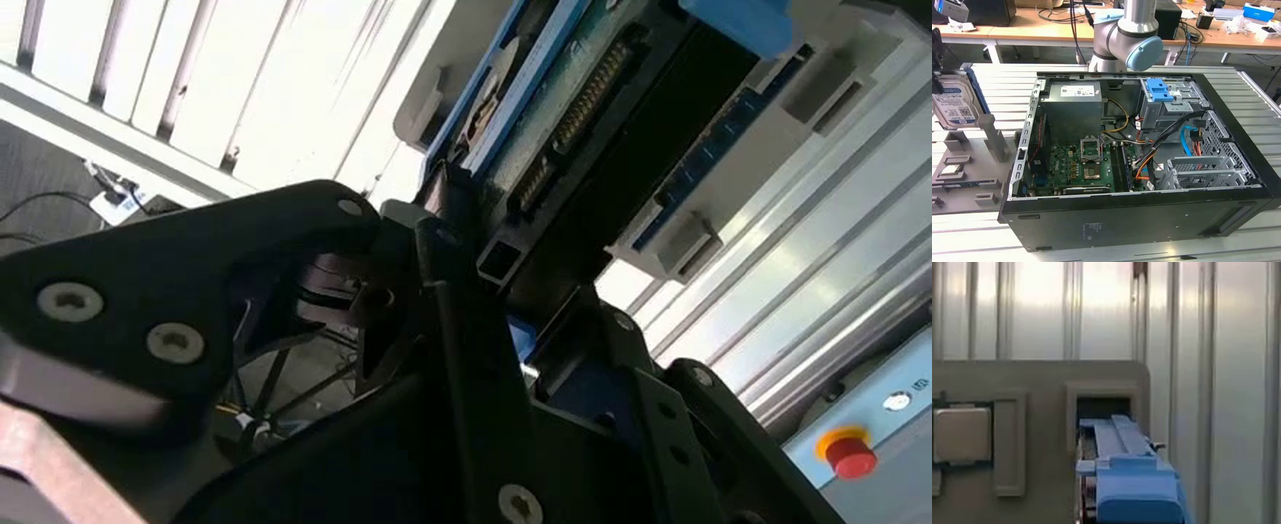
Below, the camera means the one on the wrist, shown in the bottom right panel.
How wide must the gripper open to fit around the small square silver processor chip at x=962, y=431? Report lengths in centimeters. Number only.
3.2
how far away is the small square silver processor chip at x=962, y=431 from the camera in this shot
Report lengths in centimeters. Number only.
32.6
